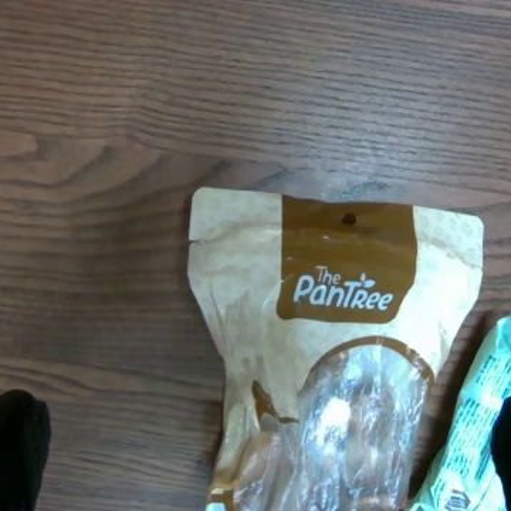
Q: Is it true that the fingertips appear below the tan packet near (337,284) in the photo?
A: Yes.
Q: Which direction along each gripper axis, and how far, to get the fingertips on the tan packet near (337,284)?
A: Right by 3.5 cm / down by 3.6 cm / forward by 12.0 cm.
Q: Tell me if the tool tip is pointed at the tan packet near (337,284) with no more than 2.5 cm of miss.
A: No.
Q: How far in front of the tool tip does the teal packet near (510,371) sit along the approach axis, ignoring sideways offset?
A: Around 11.3 cm.
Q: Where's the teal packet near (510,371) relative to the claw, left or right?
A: Right.
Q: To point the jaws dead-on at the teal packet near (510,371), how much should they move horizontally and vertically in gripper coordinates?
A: Right by 12.5 cm / down by 8.2 cm.
